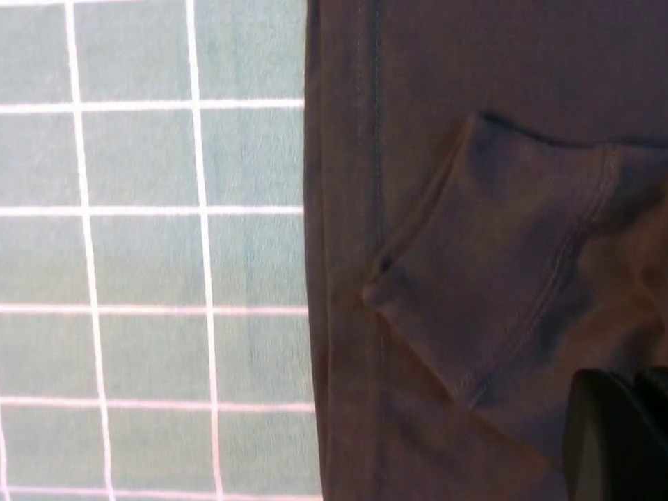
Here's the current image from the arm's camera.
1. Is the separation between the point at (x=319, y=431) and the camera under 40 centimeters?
yes
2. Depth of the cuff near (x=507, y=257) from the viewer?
approx. 22.9 centimeters
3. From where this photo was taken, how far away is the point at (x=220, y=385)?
approx. 25.7 centimeters
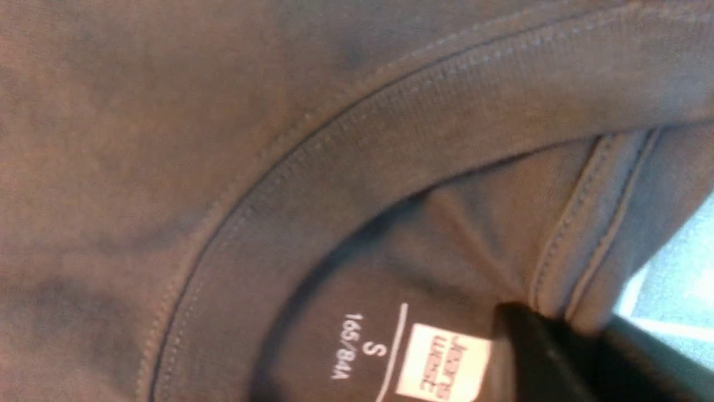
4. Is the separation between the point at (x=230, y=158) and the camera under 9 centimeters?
no
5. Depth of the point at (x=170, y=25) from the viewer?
approx. 10.6 centimeters
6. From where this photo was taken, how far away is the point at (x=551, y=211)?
approx. 10.5 centimeters
